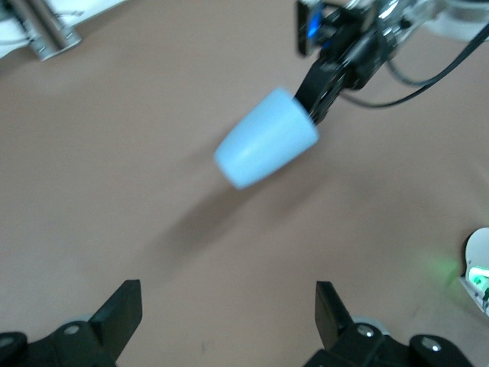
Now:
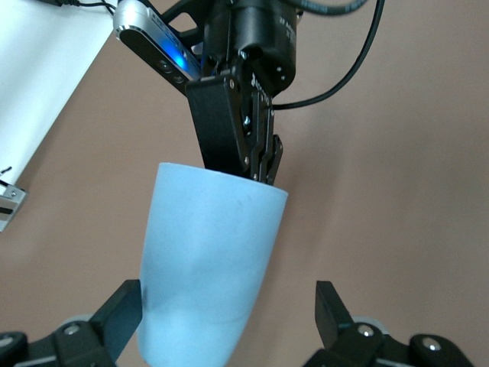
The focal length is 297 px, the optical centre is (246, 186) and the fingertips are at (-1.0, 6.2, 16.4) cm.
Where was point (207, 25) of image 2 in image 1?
[343, 27]
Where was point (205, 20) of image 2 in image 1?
[343, 23]
